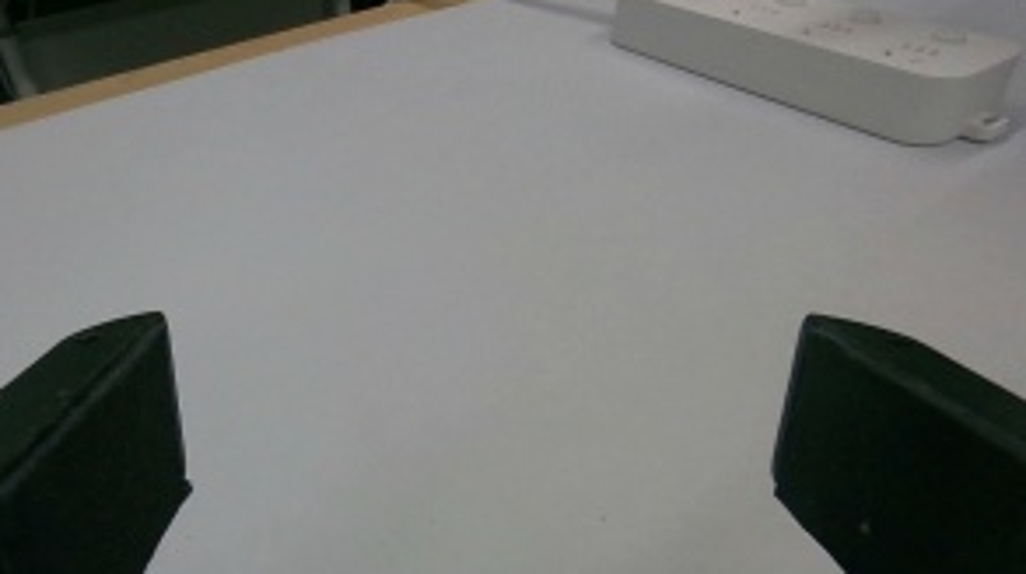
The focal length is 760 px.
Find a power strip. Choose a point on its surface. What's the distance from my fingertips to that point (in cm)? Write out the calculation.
Where the fingertips would meet: at (491, 402), depth ≈ 11.2 cm
Power strip: at (894, 75), depth ≈ 33.3 cm
Ahead = object depth - fingertip depth = 33.3 - 11.2 = 22.1 cm
Right of the fingertips ≈ 19.8 cm
Down from the fingertips ≈ -14.1 cm
Straight-line distance = √(ahead² + right² + down²) = √(22.1² + 19.8² + (-14.1)²) = 32.9 cm
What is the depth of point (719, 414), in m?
0.220
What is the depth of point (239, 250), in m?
0.304
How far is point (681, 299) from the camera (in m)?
0.263
